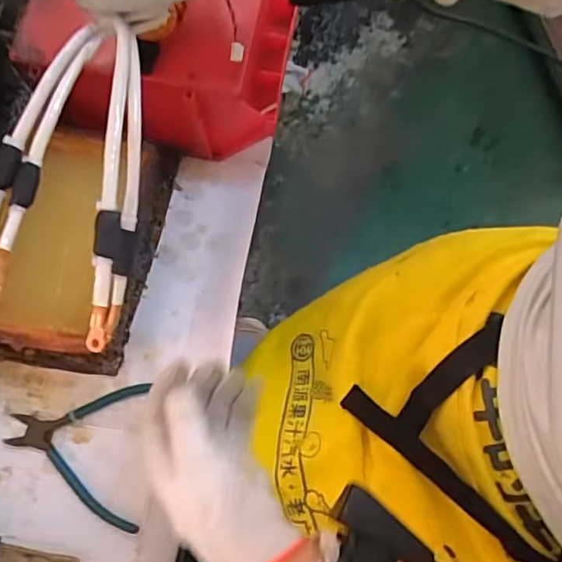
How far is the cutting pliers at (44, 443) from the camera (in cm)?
47.2
